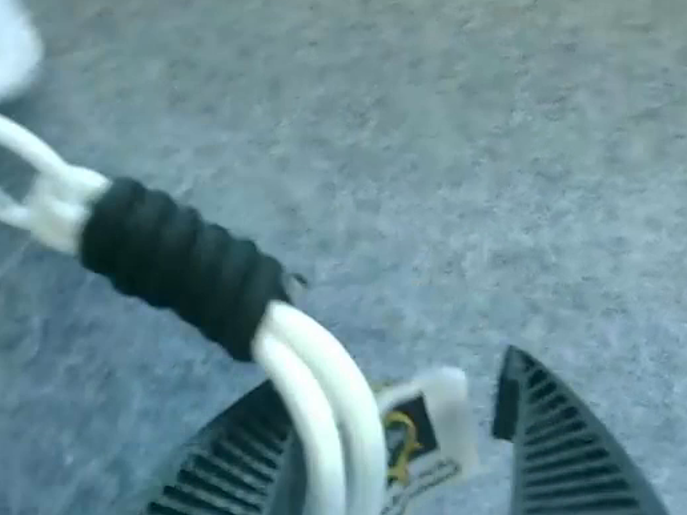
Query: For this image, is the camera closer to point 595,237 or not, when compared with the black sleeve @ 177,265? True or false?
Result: False
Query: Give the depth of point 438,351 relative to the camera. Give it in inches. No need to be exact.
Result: 8
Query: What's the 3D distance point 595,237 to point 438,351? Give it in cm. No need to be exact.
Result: 8
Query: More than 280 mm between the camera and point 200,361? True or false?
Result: False
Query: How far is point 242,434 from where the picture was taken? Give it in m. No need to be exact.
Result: 0.10
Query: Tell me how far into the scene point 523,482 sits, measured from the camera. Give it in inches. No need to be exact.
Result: 4
